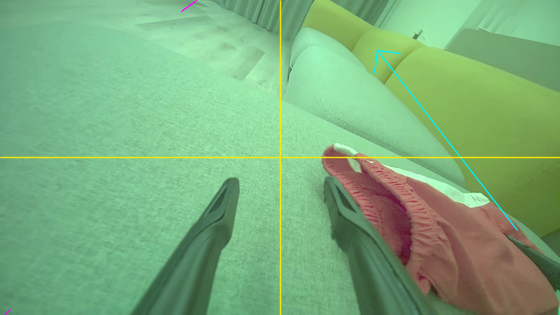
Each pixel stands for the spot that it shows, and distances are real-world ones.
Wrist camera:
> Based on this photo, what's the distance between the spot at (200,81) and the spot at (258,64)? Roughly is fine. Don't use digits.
Sixty-two inches
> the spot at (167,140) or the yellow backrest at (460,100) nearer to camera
The spot at (167,140)
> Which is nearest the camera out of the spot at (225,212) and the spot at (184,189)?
The spot at (225,212)
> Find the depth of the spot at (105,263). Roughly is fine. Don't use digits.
Four inches
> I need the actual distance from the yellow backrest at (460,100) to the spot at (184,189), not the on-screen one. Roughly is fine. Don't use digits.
Forty-three inches
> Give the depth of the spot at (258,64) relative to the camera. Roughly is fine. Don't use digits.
Sixty-six inches
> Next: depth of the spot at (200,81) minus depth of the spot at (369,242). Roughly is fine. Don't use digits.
Eight inches
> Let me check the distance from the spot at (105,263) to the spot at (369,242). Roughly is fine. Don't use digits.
Five inches
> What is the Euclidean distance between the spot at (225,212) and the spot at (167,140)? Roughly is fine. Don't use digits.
Four inches
